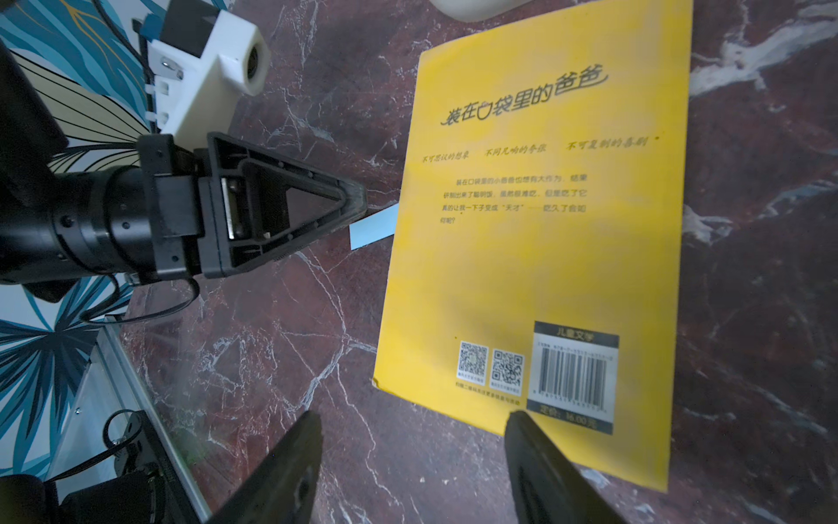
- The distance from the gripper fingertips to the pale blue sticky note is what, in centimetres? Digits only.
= 15.1
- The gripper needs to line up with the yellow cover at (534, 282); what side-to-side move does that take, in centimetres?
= right 5.9
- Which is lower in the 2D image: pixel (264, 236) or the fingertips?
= the fingertips
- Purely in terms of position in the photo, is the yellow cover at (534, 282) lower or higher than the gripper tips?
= higher
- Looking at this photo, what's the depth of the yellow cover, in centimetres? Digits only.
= 14.6
